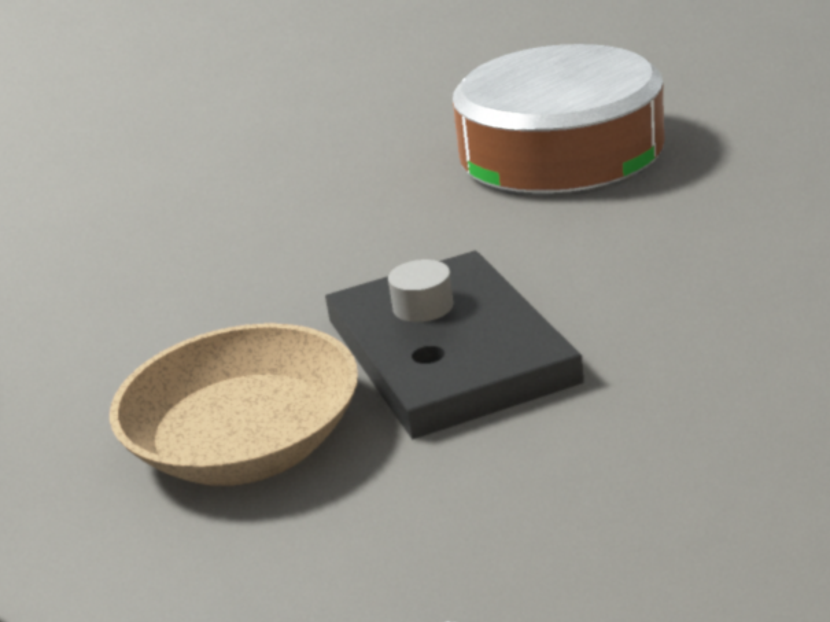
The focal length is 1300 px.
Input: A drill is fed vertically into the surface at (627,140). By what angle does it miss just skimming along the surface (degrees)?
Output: 0 deg
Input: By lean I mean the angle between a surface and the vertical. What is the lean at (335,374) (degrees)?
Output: 35 deg
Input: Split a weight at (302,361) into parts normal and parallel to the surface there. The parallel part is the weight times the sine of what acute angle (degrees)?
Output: 52 deg
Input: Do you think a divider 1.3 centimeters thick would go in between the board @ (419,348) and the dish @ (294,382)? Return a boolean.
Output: false
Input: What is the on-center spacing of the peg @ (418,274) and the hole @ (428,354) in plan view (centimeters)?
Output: 3.1 centimeters
